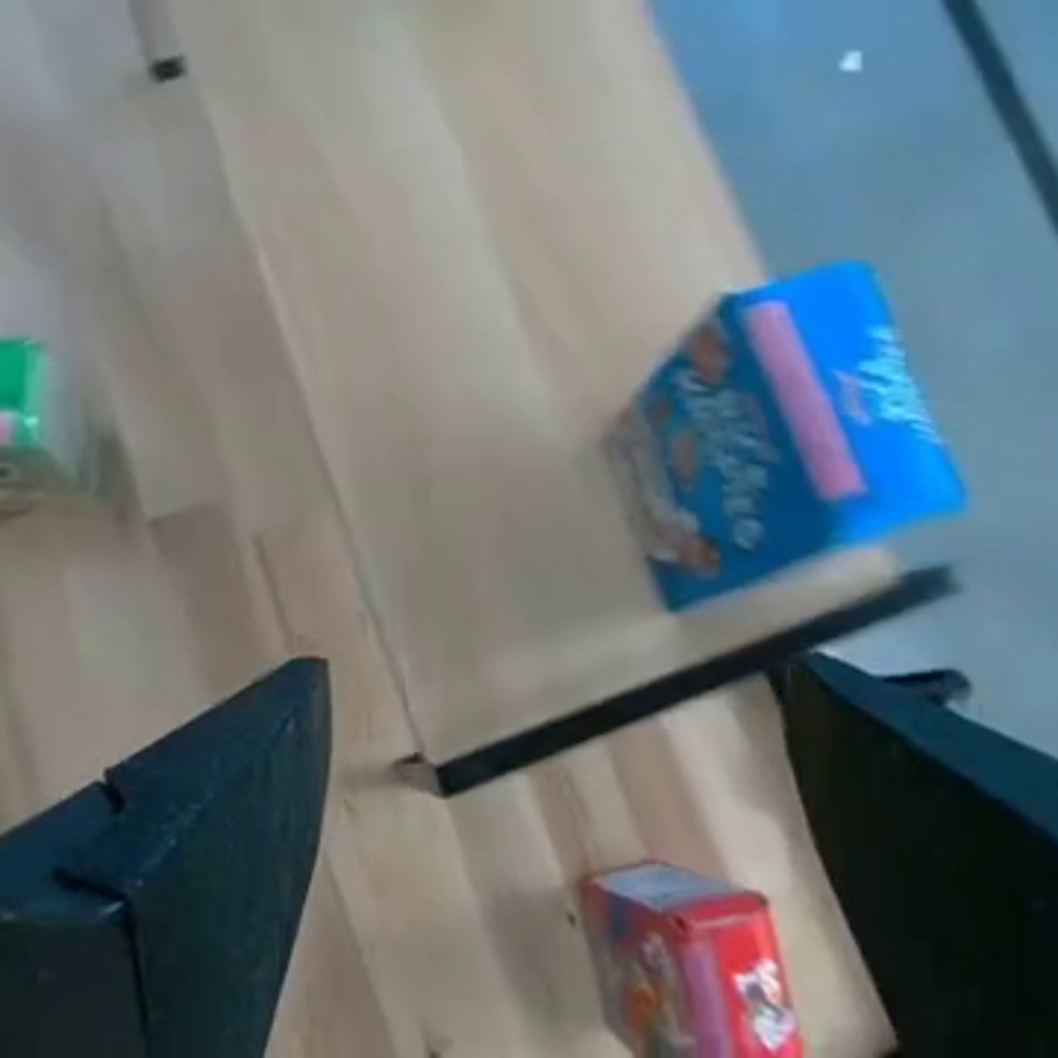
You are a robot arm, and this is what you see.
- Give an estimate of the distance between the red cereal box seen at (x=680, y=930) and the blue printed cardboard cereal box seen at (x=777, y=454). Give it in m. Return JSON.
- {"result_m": 0.205}
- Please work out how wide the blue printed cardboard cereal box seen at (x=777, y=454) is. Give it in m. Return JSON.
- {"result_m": 0.068}
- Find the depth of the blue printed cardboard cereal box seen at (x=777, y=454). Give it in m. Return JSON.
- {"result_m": 0.242}
